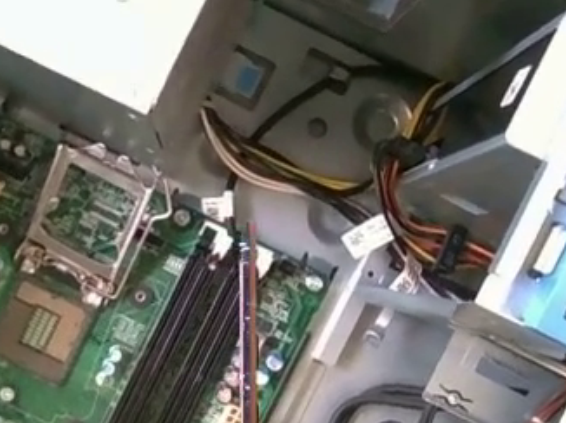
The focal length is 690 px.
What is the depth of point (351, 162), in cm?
34.4
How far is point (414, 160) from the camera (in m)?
0.275
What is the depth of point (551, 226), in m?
0.192
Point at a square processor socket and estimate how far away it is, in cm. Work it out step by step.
Pixel: (39, 330)
Endpoints: (4, 312), (78, 349)
Apparent span = √((78 − 4)² + (349 − 312)²) = 83 px
Physical span ≈ 4.1 cm
Distance from the camera = focal length × physical span / apparent span = 690 × 4.1 / 83 = 34.1 cm
